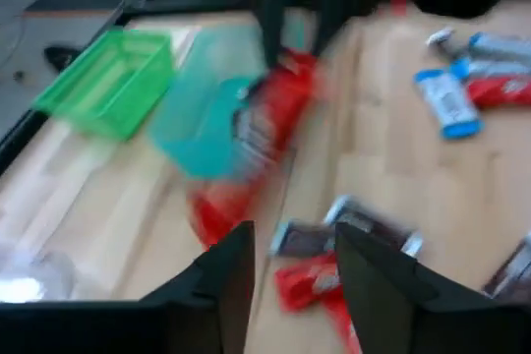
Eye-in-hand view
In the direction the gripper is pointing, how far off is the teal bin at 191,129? 0.257 m
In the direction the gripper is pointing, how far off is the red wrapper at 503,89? 0.219 m
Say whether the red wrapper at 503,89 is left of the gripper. no
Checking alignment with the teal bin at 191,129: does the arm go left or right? left
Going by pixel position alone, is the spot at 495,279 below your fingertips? yes
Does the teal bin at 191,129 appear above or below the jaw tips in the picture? above
